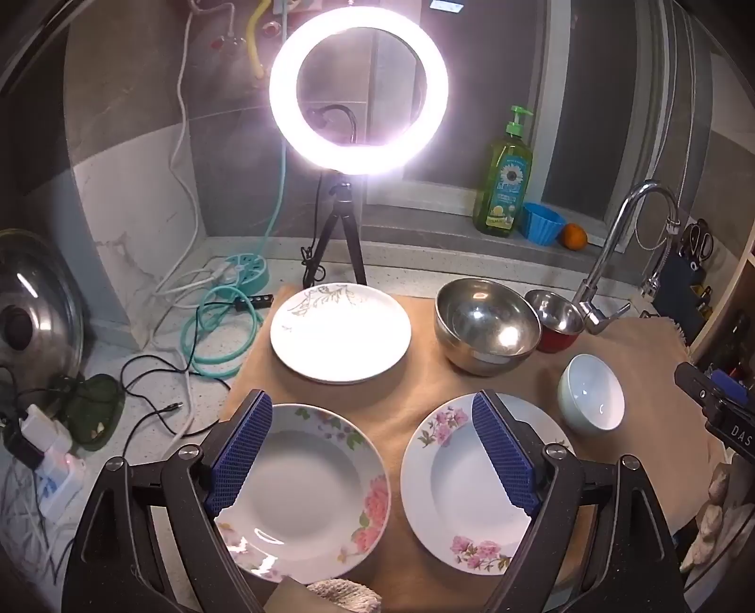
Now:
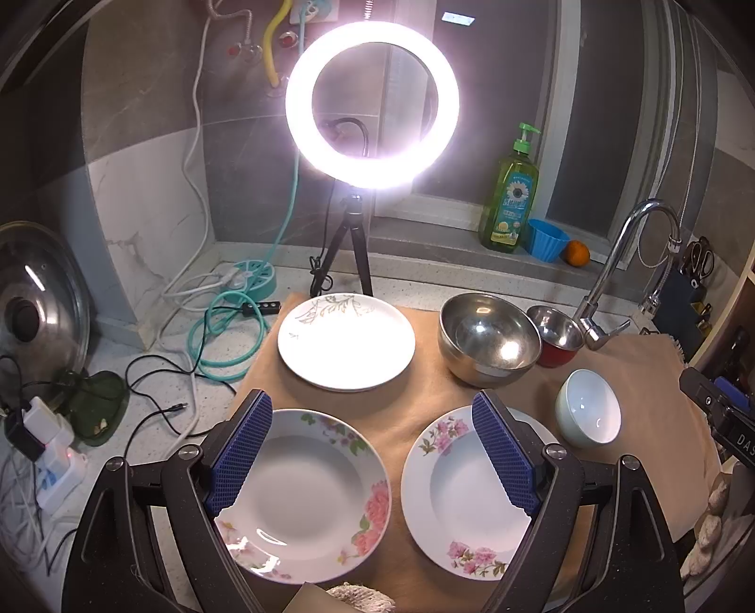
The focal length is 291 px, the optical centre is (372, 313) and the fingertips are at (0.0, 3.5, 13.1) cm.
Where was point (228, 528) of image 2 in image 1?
[226, 530]
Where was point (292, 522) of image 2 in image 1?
[290, 521]
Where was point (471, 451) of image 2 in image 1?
[471, 443]
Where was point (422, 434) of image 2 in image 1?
[420, 425]
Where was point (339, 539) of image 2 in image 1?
[338, 537]
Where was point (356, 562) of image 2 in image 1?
[356, 561]
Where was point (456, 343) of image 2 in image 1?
[453, 330]
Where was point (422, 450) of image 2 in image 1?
[421, 442]
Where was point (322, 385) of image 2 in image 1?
[317, 378]
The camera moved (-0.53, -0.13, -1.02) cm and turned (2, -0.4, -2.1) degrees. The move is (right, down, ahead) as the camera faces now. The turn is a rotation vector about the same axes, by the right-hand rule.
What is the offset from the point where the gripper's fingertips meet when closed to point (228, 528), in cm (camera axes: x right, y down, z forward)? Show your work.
Same point in image 1: (226, 530)
Lens distortion: too large to triangulate
Depth: about 18.1 cm
Right of the camera: about -12.8 cm
Down from the camera: about 19.2 cm
From the fingertips = (right, down, depth) - fingertips = (-12.8, 19.2, 18.1) - (0.0, 3.5, 13.1) = (-12.8, 15.7, 5.0) cm
If I closed now, would that point be between the fingertips? no
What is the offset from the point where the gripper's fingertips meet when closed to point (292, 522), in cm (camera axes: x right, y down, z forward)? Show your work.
Same point in image 1: (290, 521)
Lens distortion: too large to triangulate
Depth: about 21.4 cm
Right of the camera: about -7.6 cm
Down from the camera: about 19.8 cm
From the fingertips = (right, down, depth) - fingertips = (-7.6, 19.8, 21.4) - (0.0, 3.5, 13.1) = (-7.6, 16.3, 8.3) cm
If I closed now, would that point be between the fingertips? no
